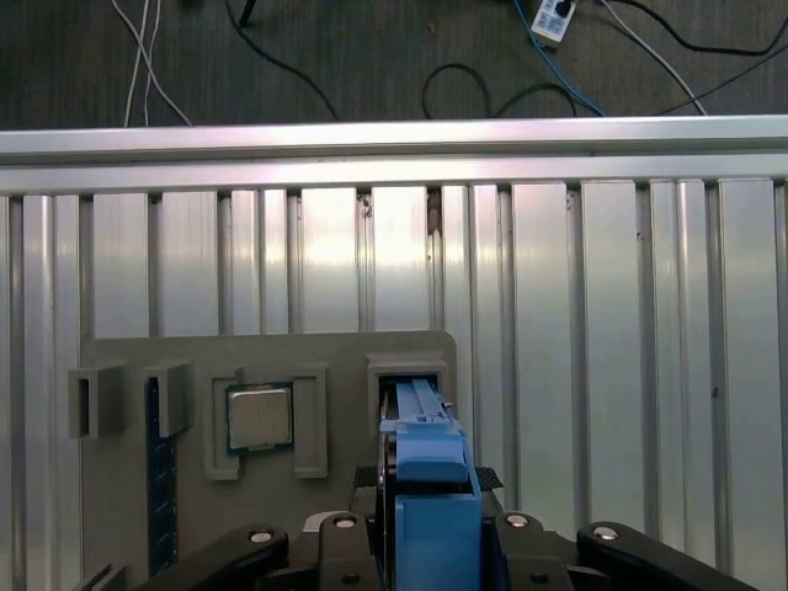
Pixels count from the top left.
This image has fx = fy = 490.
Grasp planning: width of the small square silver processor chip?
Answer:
The small square silver processor chip: about 1.2 inches.
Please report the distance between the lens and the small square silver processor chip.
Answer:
10.1 inches.
